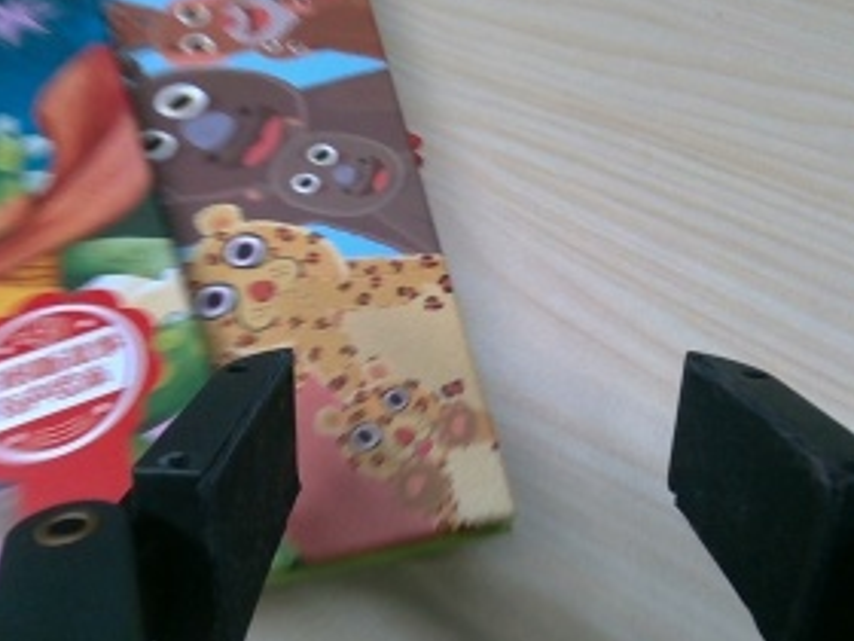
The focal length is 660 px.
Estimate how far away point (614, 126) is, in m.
0.20
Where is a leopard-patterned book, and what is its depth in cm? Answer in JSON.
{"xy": [279, 148], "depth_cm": 15.3}
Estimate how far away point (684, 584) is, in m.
0.13
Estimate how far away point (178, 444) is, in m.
0.07
